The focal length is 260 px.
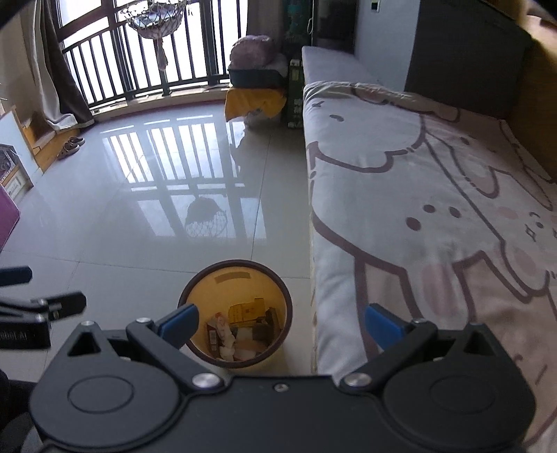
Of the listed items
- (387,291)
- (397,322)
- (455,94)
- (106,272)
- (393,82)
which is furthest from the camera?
(106,272)

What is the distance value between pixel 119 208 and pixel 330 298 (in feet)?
4.085

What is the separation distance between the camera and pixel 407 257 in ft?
0.825

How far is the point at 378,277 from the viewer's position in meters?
0.237

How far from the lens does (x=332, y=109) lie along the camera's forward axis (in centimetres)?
46.0

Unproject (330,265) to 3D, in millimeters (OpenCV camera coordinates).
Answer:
(44, 22, 251)

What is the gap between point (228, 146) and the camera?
1.396m

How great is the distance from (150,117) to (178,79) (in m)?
0.401

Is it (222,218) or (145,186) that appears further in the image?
(145,186)

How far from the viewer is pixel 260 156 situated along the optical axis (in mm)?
1317

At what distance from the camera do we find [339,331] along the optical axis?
0.687ft

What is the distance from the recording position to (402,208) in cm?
29.6

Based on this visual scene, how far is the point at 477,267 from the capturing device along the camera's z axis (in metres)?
0.243

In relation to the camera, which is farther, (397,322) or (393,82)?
(393,82)

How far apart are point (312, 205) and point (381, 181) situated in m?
0.104

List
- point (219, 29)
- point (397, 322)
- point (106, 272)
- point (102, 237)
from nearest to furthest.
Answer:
point (397, 322), point (106, 272), point (102, 237), point (219, 29)

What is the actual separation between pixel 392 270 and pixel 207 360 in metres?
0.388

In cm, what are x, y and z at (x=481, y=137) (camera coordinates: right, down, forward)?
(47.8, -25.5, 45.7)

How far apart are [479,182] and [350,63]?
0.752 meters

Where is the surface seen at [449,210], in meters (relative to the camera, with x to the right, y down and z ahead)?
(0.223, -0.043, 0.298)

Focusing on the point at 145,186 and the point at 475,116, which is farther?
the point at 145,186

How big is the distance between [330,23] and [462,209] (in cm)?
117.4

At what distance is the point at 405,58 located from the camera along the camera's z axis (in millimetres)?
469
